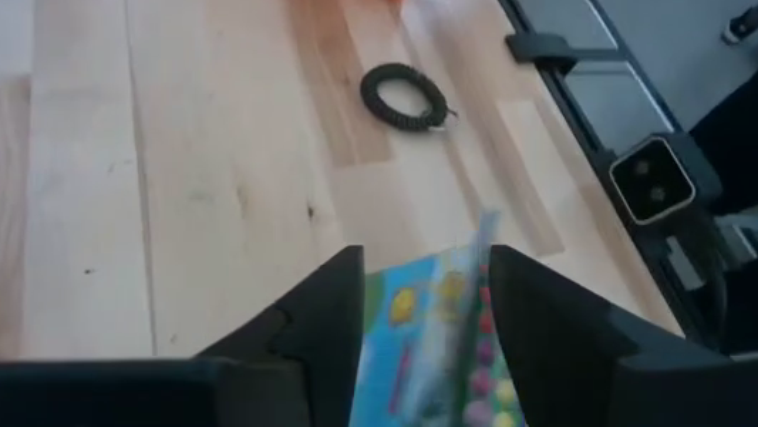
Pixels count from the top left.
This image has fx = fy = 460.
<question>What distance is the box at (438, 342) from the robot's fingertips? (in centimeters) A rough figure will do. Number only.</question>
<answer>2</answer>
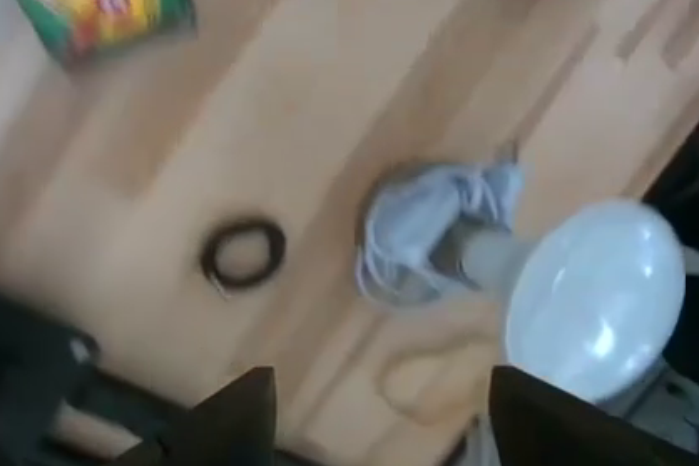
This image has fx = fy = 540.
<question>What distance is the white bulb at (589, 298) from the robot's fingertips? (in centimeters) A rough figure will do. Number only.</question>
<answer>15</answer>
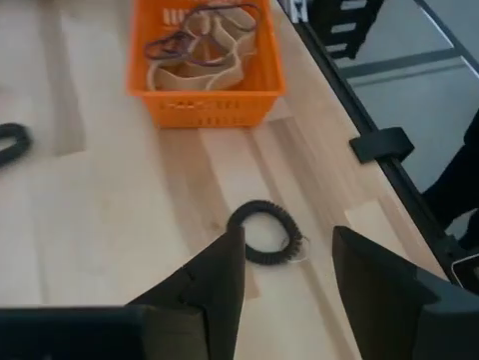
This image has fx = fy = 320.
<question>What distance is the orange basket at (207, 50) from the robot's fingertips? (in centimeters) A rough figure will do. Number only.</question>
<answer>23</answer>
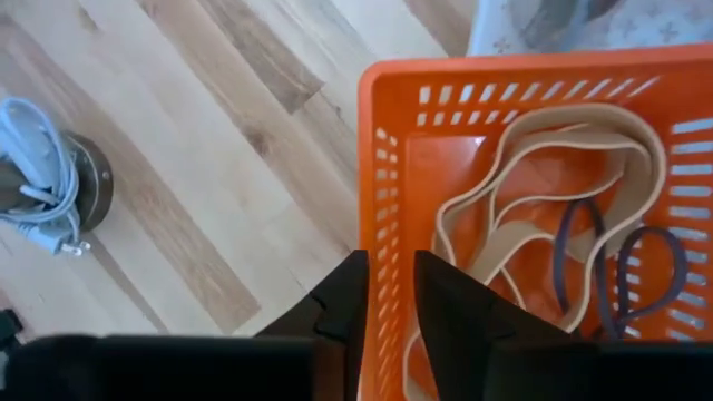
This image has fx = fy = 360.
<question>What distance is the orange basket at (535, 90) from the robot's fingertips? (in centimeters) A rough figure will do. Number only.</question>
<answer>8</answer>
